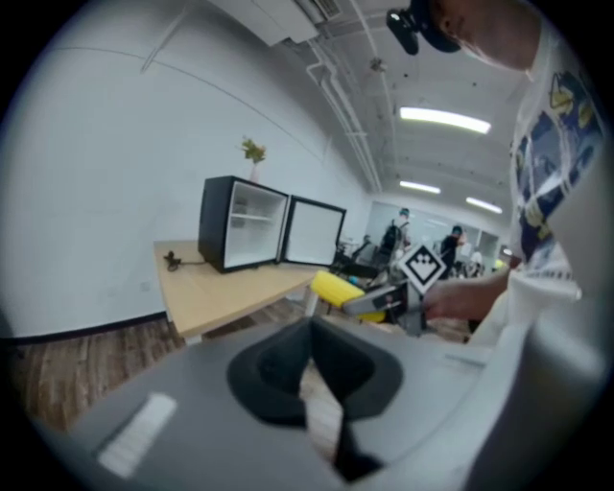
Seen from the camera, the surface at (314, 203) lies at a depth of 0.93 m.
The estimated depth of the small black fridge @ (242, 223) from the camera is 0.91 m.
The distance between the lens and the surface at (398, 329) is 1.53 m.
